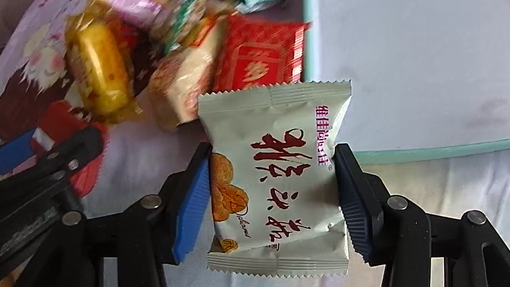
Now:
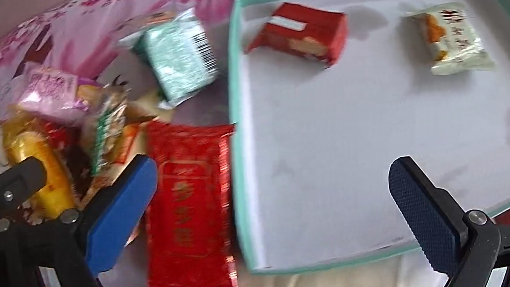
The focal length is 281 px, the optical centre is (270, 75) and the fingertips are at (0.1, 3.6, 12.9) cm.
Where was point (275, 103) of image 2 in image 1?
[341, 20]
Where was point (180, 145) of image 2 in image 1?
[258, 31]
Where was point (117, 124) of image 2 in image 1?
[197, 12]
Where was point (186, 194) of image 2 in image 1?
[259, 74]
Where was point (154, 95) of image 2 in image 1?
[231, 0]
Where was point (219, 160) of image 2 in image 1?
[294, 46]
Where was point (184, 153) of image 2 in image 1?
[261, 38]
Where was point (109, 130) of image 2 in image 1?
[189, 15]
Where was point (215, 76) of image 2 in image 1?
out of view
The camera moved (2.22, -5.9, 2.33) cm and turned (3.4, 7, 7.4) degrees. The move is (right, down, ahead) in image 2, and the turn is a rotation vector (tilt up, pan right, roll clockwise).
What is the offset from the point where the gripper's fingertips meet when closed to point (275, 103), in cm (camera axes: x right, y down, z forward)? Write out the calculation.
In image 1: (341, 20)
Lens distortion: small
With the camera's turn undone = (341, 20) rotated by (-3.4, -7, -7.4) degrees = (299, 32)
Parallax in y = 32 - 103 = -71 px
Pixels from centre = 32 - 75 = -43 px
Depth = (focal length · move down - pixels from centre · move ahead) / parallax = (281 · (-5.9) - (-43) · 2.33) / (-71) = (-1657.9 - (-100.19)) / (-71) = -1557.71 / (-71) = 21.9 cm
Right of the camera = (x - centre x) · depth / focal length = (275 - 270) · 21.9 / 281 = 0.4 cm
Down from the camera = (y - centre y) · depth / focal length = (103 - 75) · 21.9 / 281 = 2.2 cm
From the fingertips = (right, down, depth) - fingertips = (0.4, 2.2, 21.9) - (0.1, 3.6, 12.9) = (0.3, -1.4, 9.0) cm
Would closing now pinch that exact spot? no
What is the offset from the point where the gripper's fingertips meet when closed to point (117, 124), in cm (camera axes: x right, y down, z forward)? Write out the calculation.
In image 1: (197, 12)
Lens distortion: too large to triangulate
Depth by eye ≈ 17.0 cm
Right of the camera ≈ -10.6 cm
Down from the camera ≈ 3.3 cm
From the fingertips = (right, down, depth) - fingertips = (-10.6, 3.3, 17.0) - (0.1, 3.6, 12.9) = (-10.7, -0.3, 4.1) cm
Would closing now pinch that exact spot? no
